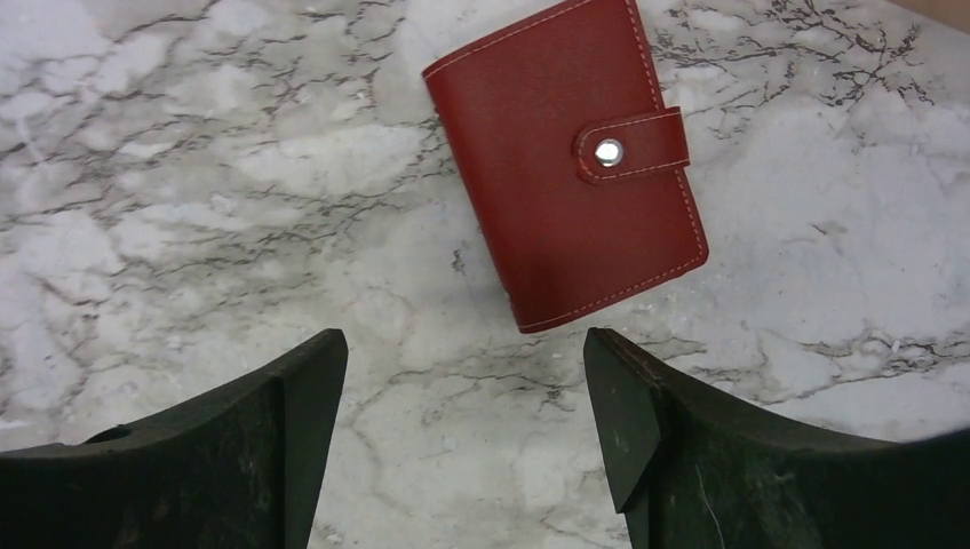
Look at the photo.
What lateral correction lines the TCP up with the red card holder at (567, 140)? Report lengths in cm. Answer: right by 3.5
How far forward until the jaws are level with the red card holder? Report lengths in cm. Digits only. Answer: 6.5
